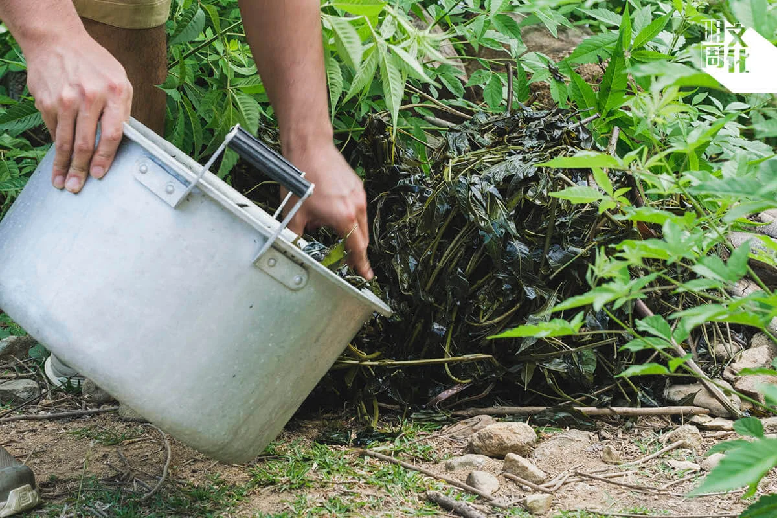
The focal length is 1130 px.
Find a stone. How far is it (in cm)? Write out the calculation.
Position in the image: (504, 439)
Endpoints: (469, 443), (536, 436)
Apparent span = √((536 - 469)² + (443 - 436)²) = 67 px
Physical span ≈ 8.6 cm
Depth = focal length × physical span / apparent span = 1130 × 8.6 / 67 = 145.0 cm
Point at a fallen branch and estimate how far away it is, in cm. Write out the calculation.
Position in the image: (584, 411)
Endpoints: (454, 411), (708, 411)
Apparent span = 708 - 454 = 254 px
Physical span ≈ 34.7 cm
Depth = focal length × physical span / apparent span = 1130 × 34.7 / 254 = 154.4 cm
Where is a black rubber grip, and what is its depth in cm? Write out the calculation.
Position in the image: (269, 162)
Endpoints: (234, 136), (307, 191)
Apparent span = √((307 - 234)² + (191 - 136)²) = 91 px
Physical span ≈ 9.8 cm
Depth = focal length × physical span / apparent span = 1130 × 9.8 / 91 = 121.7 cm
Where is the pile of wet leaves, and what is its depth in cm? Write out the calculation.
Position in the image: (477, 266)
Endpoints: (444, 406), (512, 112)
Apparent span = √((512 - 444)² + (406 - 112)²) = 302 px
Physical span ≈ 42.8 cm
Depth = focal length × physical span / apparent span = 1130 × 42.8 / 302 = 160.1 cm
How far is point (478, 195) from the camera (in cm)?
155.7
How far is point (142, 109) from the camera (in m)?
1.675
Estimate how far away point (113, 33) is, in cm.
159.0
